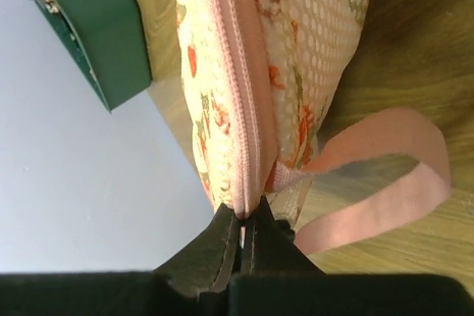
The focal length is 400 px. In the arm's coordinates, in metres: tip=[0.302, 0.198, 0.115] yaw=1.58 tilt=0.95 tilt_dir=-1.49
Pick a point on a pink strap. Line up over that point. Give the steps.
Pink strap: at (400, 130)
Where the gripper would land: (428, 85)
Error right in the image: about 0.001 m
Error up in the image: about -0.025 m
Image right, in the arm's axes = (cos(yaw), sin(yaw)) = (cos(1.58), sin(1.58)) = (-0.009, 1.000)
Image up, in the arm's axes = (-sin(yaw), cos(yaw)) = (-1.000, -0.009)
Move = error right * image right + error up * image up = 0.001 * (-0.009, 1.000) + (-0.025) * (-1.000, -0.009) = (0.025, 0.001) m
Goal = tip + move = (0.302, 0.198) + (0.025, 0.001) = (0.327, 0.199) m
Distance to move = sqrt(0.025^2 + 0.001^2) = 0.025 m
Already lined up (within 0.02 m)? 0.025 >= 0.02, so no
